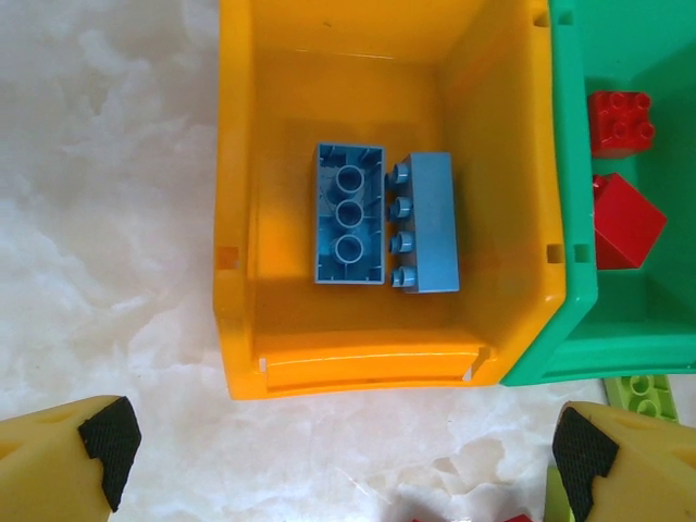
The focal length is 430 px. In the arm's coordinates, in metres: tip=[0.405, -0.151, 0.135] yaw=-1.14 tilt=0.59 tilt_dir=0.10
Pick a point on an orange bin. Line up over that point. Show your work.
Orange bin: pixel (359, 370)
Going straight down, the gripper lands at: (301, 371)
Gap right in the image ≈ 0.025 m
Gap up in the image ≈ -0.001 m
Image right, in the arm's axes = (cos(yaw), sin(yaw)) = (cos(-1.14), sin(-1.14)) = (0.418, -0.909)
Image up, in the arm's axes = (-sin(yaw), cos(yaw)) = (0.909, 0.418)
Move = gap right × image right + gap up × image up = 0.025 × (0.418, -0.909) + (-0.001) × (0.909, 0.418) = (0.010, -0.023) m
New position = tip + move = (0.405, -0.151) + (0.010, -0.023) = (0.415, -0.174) m
Length of the move = √(0.010² + (-0.023)²) = 0.025 m
Lined up to begin with (within 0.02 m)? 0.025 ≥ 0.02, so no
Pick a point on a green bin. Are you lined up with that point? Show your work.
Green bin: pixel (566, 348)
Going straight down, the gripper lands at: (301, 371)
Gap right in the image ≈ 0.115 m
Gap up in the image ≈ 0.009 m
Image right, in the arm's axes = (cos(yaw), sin(yaw)) = (cos(-1.14), sin(-1.14)) = (0.418, -0.909)
Image up, in the arm's axes = (-sin(yaw), cos(yaw)) = (0.909, 0.418)
Move = gap right × image right + gap up × image up = 0.115 × (0.418, -0.909) + 0.009 × (0.909, 0.418) = (0.056, -0.101) m
New position = tip + move = (0.405, -0.151) + (0.056, -0.101) = (0.461, -0.252) m
Length of the move = √(0.056² + (-0.101)²) = 0.115 m
Lined up (within 0.02 m)? 0.115 ≥ 0.02, so no
